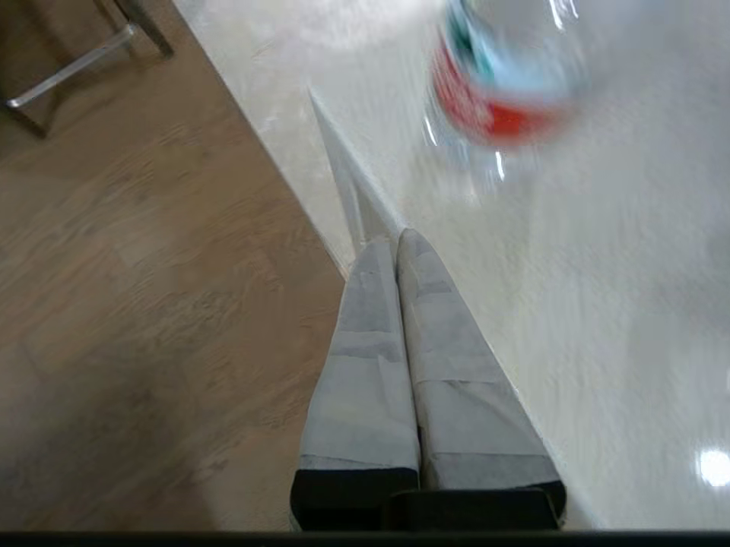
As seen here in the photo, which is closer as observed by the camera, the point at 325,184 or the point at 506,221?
the point at 506,221

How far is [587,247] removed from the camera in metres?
0.256

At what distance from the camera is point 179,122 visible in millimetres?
1237

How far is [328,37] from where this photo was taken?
126.2 centimetres

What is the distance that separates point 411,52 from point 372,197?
3.36 inches

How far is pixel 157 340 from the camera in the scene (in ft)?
3.761

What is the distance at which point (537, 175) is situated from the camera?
0.263 m

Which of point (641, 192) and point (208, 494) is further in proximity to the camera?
point (208, 494)

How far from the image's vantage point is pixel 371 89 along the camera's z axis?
0.276 meters

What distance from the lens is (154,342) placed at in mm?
1146

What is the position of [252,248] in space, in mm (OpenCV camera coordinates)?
(-271, -61, 1169)

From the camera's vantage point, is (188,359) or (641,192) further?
(188,359)

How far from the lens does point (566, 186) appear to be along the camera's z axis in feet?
0.858

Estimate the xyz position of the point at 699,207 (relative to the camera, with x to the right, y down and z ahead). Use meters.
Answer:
(0.171, -0.034, 0.257)

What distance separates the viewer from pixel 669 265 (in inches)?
9.94

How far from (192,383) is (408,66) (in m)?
1.019

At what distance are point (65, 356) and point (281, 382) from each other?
0.539m

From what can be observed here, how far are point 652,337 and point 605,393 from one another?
37 millimetres

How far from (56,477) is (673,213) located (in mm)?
1333

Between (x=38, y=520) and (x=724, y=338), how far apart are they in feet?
4.487

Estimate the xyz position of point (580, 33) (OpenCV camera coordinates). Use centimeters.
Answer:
(11.9, -13.3, 27.5)
